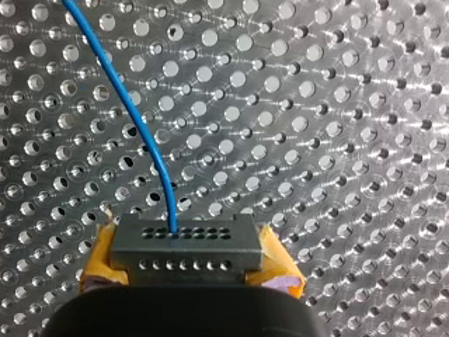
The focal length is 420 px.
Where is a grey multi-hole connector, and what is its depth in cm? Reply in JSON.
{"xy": [205, 254], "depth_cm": 11.3}
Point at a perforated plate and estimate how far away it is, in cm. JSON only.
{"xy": [303, 97], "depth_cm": 24.7}
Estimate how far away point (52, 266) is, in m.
0.29
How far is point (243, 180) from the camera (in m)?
0.26
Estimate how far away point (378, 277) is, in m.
0.27
